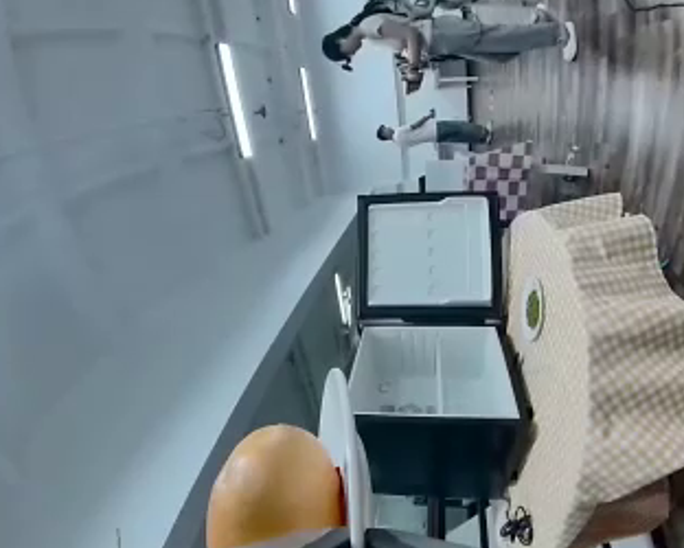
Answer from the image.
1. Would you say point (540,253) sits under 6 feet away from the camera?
Yes.
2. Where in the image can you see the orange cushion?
Not in this picture.
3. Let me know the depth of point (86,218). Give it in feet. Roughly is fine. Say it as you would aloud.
Nine feet.
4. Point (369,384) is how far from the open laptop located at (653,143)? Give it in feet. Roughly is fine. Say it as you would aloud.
Not found.
